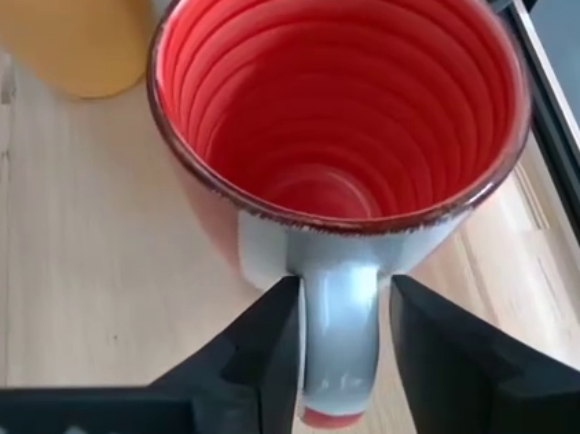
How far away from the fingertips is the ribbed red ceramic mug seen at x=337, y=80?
0.083 m.

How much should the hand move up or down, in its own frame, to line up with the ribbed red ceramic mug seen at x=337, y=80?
Up 0.046 m.

